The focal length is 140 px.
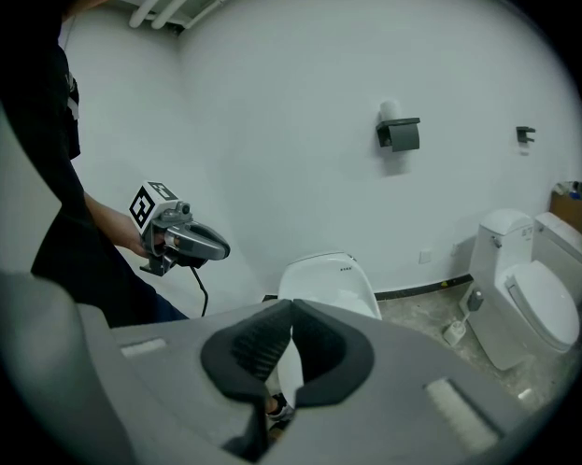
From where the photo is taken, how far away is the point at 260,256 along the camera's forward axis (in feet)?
3.45

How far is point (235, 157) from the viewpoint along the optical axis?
0.77 m

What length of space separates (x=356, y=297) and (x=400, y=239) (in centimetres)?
45.2

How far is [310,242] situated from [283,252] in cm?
21.5

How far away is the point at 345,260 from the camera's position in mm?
571

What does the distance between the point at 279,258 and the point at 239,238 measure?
34.1 centimetres

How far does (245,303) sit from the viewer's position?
101.4 centimetres

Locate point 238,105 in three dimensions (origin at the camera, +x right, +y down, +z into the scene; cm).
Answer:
(-30.2, -72.7, 61.8)

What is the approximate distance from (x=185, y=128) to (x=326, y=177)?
103.0cm

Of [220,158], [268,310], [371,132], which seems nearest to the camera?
[268,310]

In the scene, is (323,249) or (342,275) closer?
(342,275)

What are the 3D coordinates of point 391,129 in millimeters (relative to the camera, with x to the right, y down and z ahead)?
(412, -422, 423)

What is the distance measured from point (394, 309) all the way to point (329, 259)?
748 millimetres

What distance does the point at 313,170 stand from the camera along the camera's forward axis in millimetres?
689

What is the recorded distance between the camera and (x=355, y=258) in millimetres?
830

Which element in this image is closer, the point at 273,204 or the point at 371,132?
the point at 371,132

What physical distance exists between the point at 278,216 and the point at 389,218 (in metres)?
0.64

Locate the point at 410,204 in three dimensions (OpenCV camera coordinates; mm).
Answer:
(633, -144, 607)

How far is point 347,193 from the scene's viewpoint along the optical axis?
0.69m

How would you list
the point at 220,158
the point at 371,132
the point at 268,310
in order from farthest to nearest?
1. the point at 220,158
2. the point at 371,132
3. the point at 268,310

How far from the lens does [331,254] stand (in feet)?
1.97

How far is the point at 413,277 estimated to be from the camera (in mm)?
762

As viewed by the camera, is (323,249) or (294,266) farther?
(323,249)
